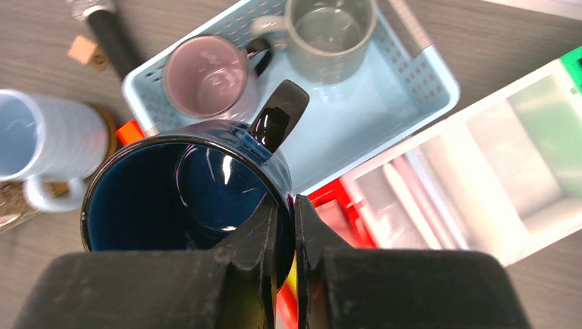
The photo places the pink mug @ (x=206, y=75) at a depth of 0.372 meters.
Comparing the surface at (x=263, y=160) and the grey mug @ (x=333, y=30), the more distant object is the grey mug @ (x=333, y=30).
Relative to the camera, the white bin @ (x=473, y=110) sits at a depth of 0.292 meters.
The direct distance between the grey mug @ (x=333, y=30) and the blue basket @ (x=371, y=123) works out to 0.130 meters.
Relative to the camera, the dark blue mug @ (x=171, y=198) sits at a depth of 0.167 meters.
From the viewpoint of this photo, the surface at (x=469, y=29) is 0.372 meters away.
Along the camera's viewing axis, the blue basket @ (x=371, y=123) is 0.375 meters out.
